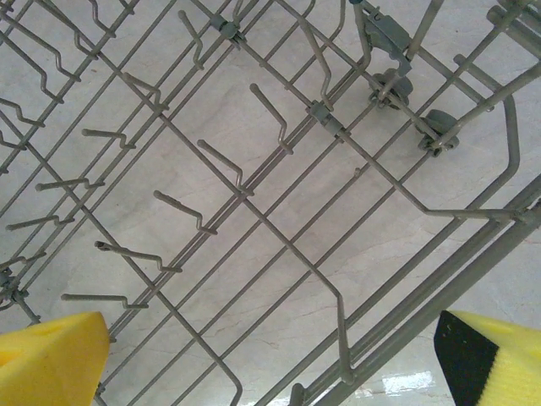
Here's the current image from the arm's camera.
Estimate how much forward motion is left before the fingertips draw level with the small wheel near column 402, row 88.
around 191 millimeters
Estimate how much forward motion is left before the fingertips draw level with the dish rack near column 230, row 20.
around 282 millimeters
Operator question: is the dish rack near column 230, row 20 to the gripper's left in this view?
yes
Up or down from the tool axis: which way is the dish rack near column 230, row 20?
up
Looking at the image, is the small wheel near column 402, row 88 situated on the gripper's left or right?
right
